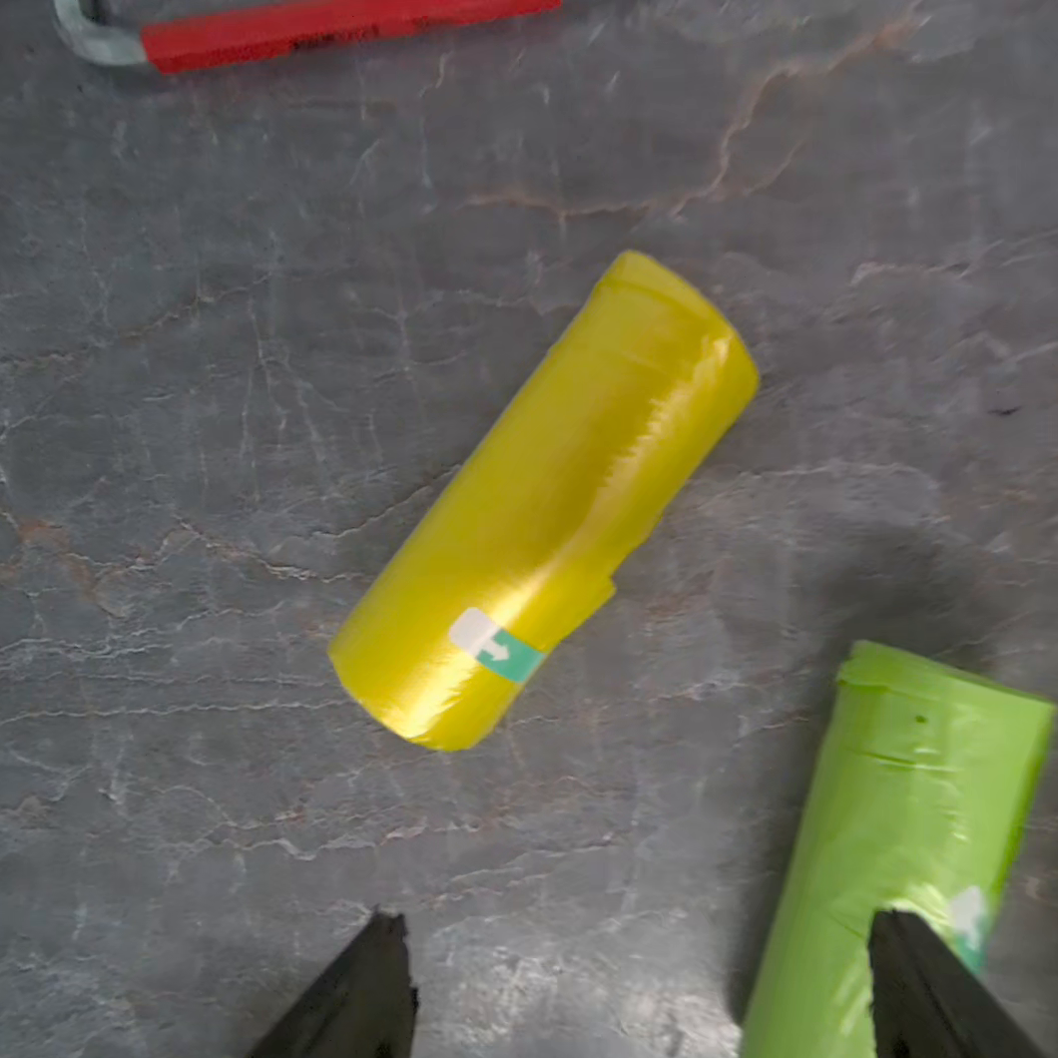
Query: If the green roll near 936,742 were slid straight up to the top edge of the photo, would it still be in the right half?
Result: yes
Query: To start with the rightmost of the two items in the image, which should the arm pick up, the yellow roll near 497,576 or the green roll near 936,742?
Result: the green roll
